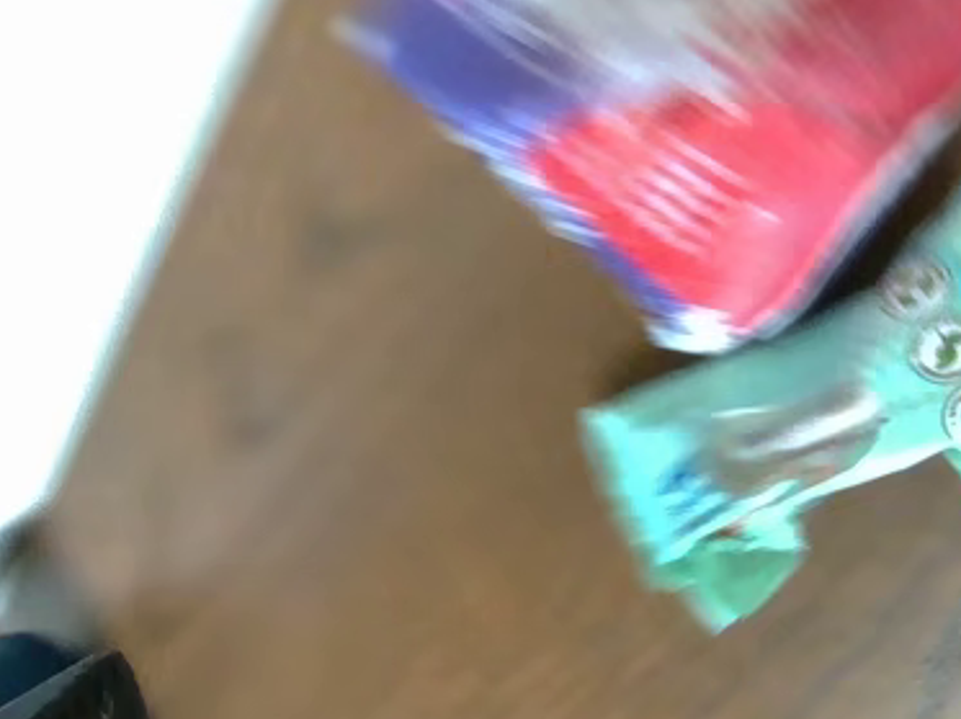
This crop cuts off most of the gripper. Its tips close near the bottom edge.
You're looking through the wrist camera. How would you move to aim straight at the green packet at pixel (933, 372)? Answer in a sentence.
You'd go 3.1 inches to the right and 0.3 inches up.
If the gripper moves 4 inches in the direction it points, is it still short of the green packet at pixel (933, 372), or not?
No.
